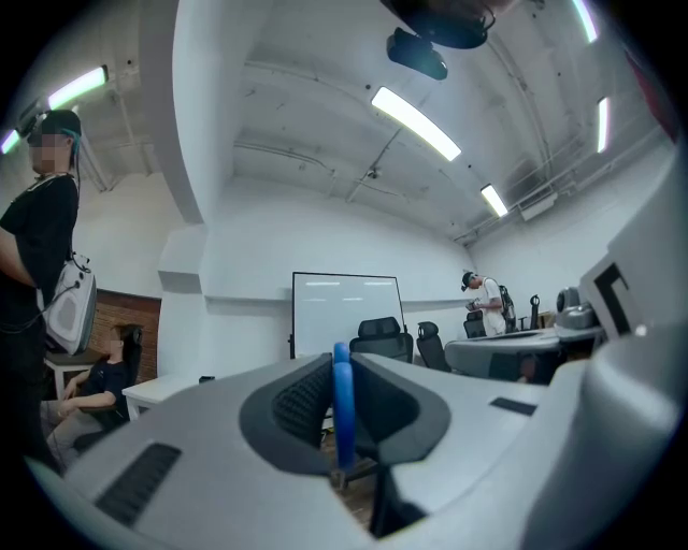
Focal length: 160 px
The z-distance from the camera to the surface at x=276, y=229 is 69 inches.
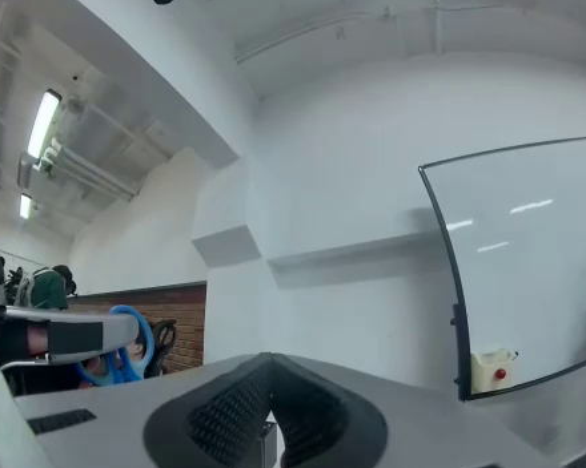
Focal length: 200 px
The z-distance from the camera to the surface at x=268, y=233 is 44 inches.
